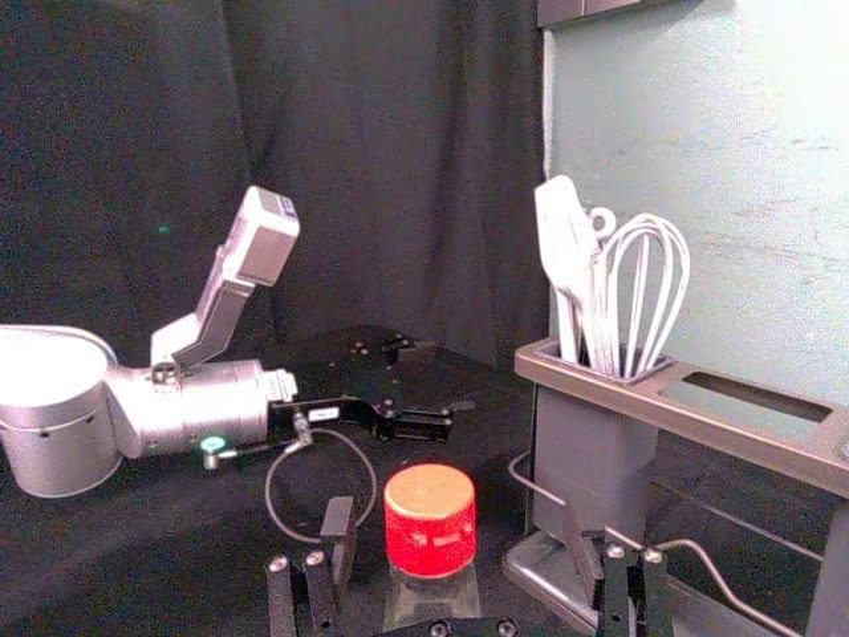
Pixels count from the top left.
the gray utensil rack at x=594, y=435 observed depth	0.288 m
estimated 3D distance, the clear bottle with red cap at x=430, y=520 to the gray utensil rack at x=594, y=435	0.162 m
